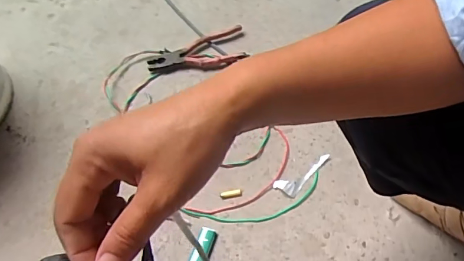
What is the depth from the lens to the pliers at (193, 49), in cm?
81.1
